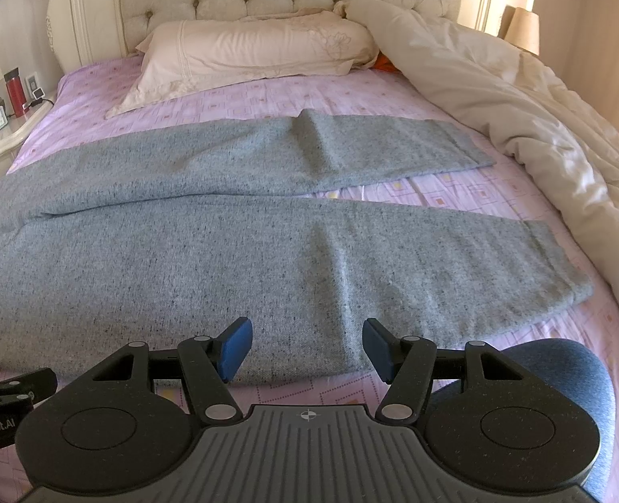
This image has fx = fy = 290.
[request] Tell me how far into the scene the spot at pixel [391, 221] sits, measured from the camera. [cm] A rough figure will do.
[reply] around 29 centimetres
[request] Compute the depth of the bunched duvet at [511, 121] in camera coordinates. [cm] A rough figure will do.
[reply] around 41 centimetres
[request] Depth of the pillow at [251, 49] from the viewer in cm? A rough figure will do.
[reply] around 54 centimetres
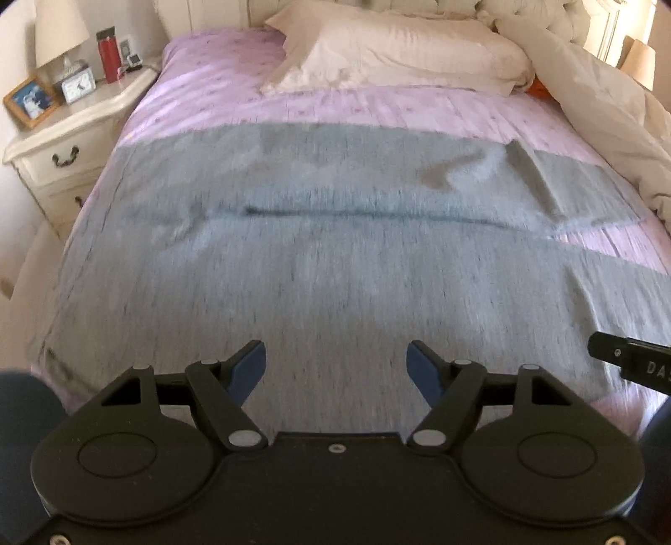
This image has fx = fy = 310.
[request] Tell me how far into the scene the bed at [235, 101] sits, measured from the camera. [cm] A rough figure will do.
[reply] around 45 centimetres
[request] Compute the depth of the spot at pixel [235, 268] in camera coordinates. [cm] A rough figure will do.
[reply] around 25 centimetres
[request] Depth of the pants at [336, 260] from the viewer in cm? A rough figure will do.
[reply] around 26 centimetres
